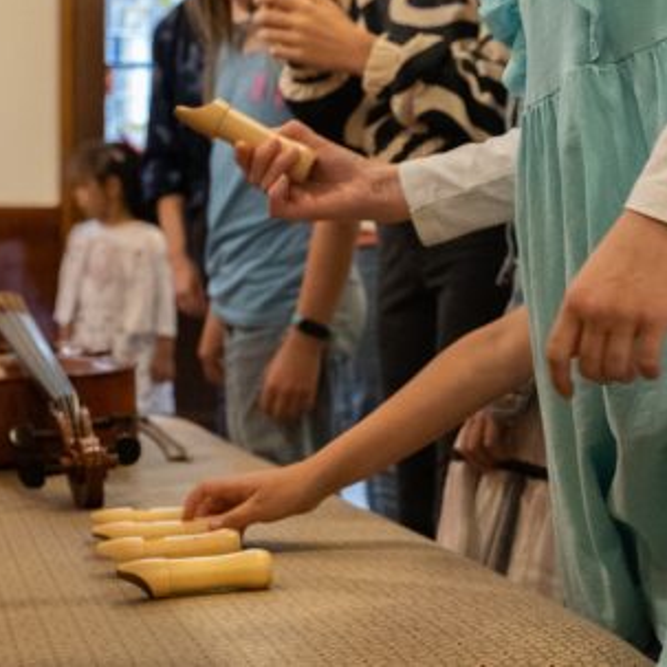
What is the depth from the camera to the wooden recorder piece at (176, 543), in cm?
113.8
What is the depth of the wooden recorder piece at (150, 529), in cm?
120.3
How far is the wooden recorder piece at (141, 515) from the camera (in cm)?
126.0
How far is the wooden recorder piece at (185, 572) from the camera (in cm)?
106.3
